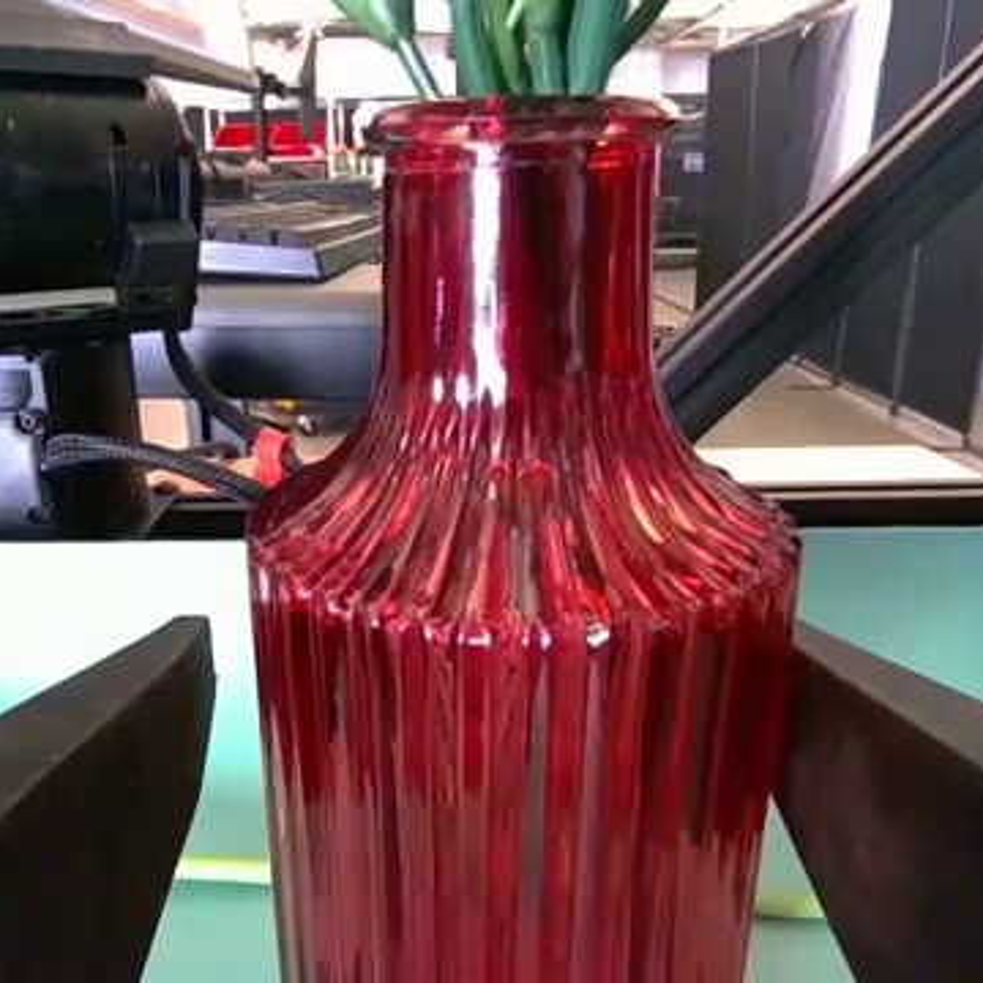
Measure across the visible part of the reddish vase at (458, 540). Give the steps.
True size: about 5.5 cm
Edges: (249, 540), (795, 540)
Apparent size = 795 - 249 = 546 px
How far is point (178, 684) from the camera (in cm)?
9.2
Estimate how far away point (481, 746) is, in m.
0.079
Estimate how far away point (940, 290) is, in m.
3.342
